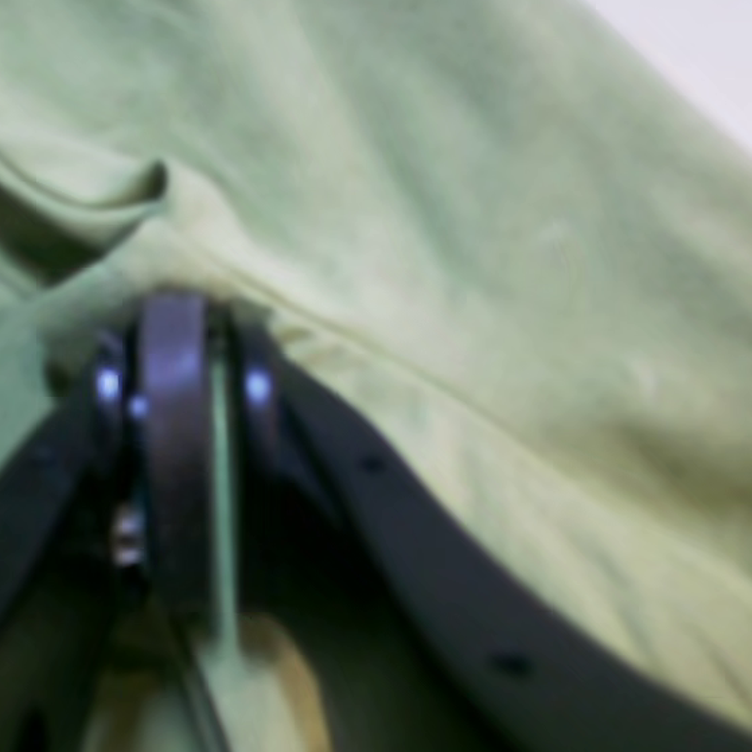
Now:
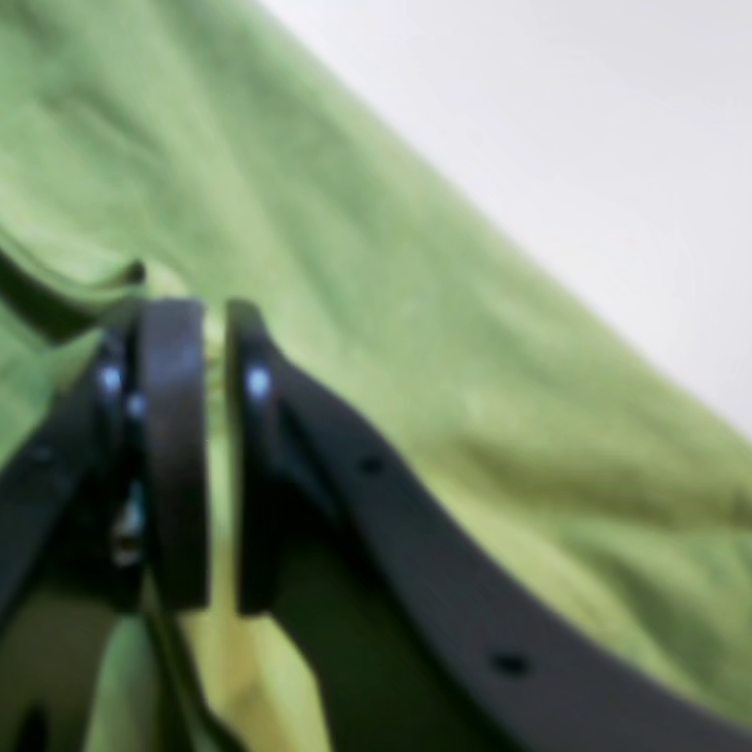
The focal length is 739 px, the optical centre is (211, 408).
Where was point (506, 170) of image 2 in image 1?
[707, 20]
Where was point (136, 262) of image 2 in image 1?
[157, 173]
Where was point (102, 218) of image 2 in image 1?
[112, 111]
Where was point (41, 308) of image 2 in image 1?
[29, 236]
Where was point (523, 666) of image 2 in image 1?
on the gripper
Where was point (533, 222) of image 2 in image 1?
[744, 99]
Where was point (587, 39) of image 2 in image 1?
out of view
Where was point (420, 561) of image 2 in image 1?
on the gripper
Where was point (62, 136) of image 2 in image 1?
out of view
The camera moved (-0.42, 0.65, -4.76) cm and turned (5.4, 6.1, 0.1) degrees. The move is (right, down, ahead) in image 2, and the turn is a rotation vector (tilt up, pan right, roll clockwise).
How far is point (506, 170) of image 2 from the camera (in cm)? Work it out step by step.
In image 1: (707, 20)
Lens distortion: small
Corrected for the turn = (707, 20) rotated by (-5.4, -6.1, -0.1) degrees = (582, 124)
Parallax in x = 582 − 506 = 76 px
Pixels from centre = 582 − 211 = 371 px
Depth = (focal length × move right − pixels from centre × move ahead) / parallax = (739 × (-0.42) − 371 × (-4.76)) / 76 = (-310.38 − (-1765.96)) / 76 = 1455.58 / 76 = 19.2 cm
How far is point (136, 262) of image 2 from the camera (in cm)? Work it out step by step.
In image 1: (157, 173)
Lens distortion: small
Corrected for the turn = (157, 173) rotated by (-5.4, -6.1, -0.1) degrees = (79, 245)
Parallax in x = 79 − 136 = -57 px
Pixels from centre = 79 − 211 = -132 px
Depth = (focal length × move right − pixels from centre × move ahead) / parallax = (739 × (-0.42) − (-132) × (-4.76)) / (-57) = (-310.38 − 628.32) / (-57) = -938.7 / (-57) = 16.5 cm
